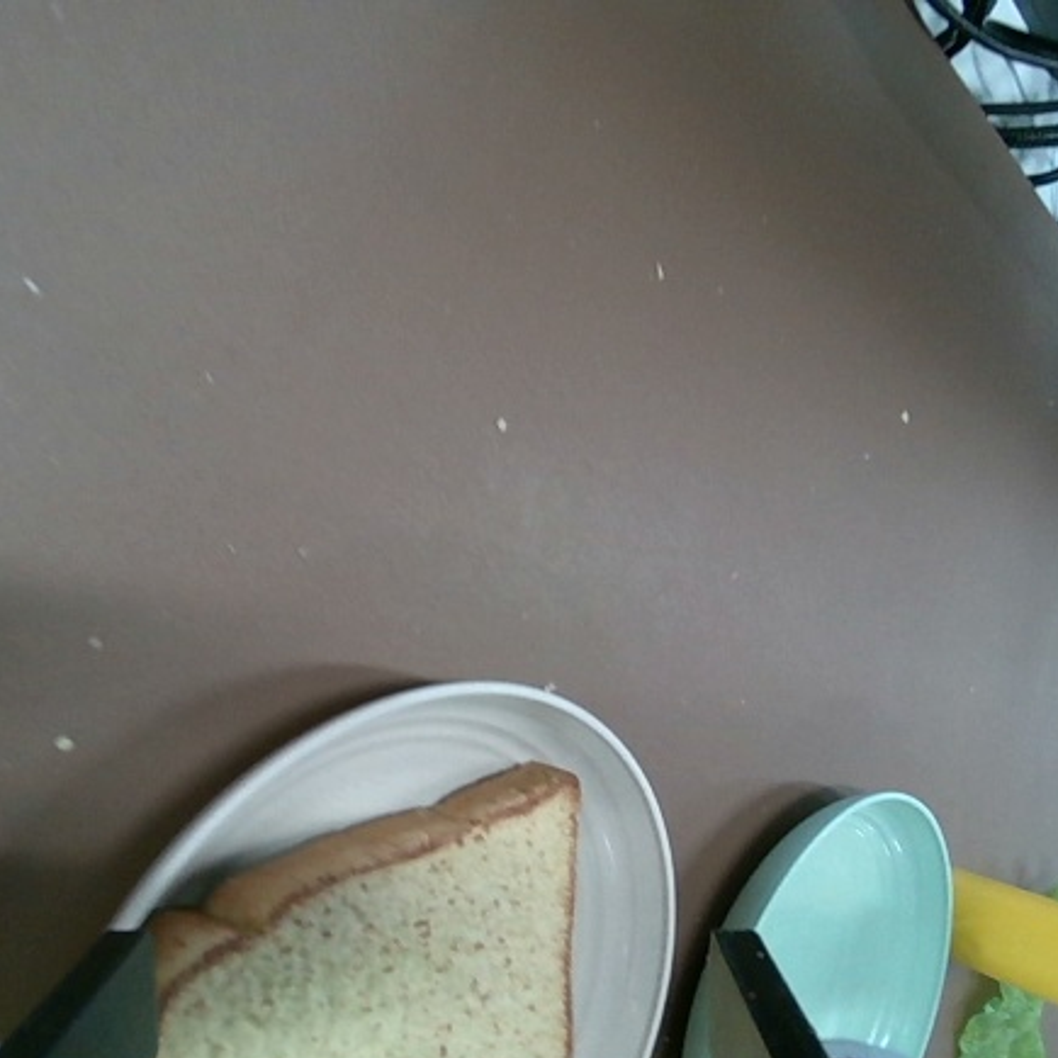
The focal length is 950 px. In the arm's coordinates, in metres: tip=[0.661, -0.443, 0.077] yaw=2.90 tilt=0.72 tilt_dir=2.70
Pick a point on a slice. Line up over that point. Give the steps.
Slice: pixel (414, 947)
Going straight down, the gripper lands at: (253, 820)
Error right in the picture ≈ 0.037 m
Error up in the picture ≈ -0.045 m
Picture right, in the arm's axes = (cos(yaw), sin(yaw)) = (cos(2.90), sin(2.90)) = (-0.971, 0.239)
Picture up, in the arm's axes = (-sin(yaw), cos(yaw)) = (-0.239, -0.971)
Move = error right × picture right + error up × picture up = 0.037 × (-0.971, 0.239) + (-0.045) × (-0.239, -0.971) = (-0.025, 0.053) m
Goal = tip + move = (0.661, -0.443) + (-0.025, 0.053) = (0.636, -0.390) m
Distance to move = √((-0.025)² + 0.053²) = 0.059 m
Lined up before moving (within 0.02 m)? 0.059 ≥ 0.02, so no
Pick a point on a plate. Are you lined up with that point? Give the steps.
Plate: pixel (621, 828)
Going straight down, the gripper lands at: (253, 820)
Error right in the picture ≈ 0.122 m
Error up in the picture ≈ -0.042 m
Picture right, in the arm's axes = (cos(yaw), sin(yaw)) = (cos(2.90), sin(2.90)) = (-0.971, 0.239)
Picture up, in the arm's axes = (-sin(yaw), cos(yaw)) = (-0.239, -0.971)
Move = error right × picture right + error up × picture up = 0.122 × (-0.971, 0.239) + (-0.042) × (-0.239, -0.971) = (-0.108, 0.070) m
Goal = tip + move = (0.661, -0.443) + (-0.108, 0.070) = (0.553, -0.373) m
Distance to move = √((-0.108)² + 0.070²) = 0.129 m
Lined up (within 0.02 m)? 0.129 ≥ 0.02, so no
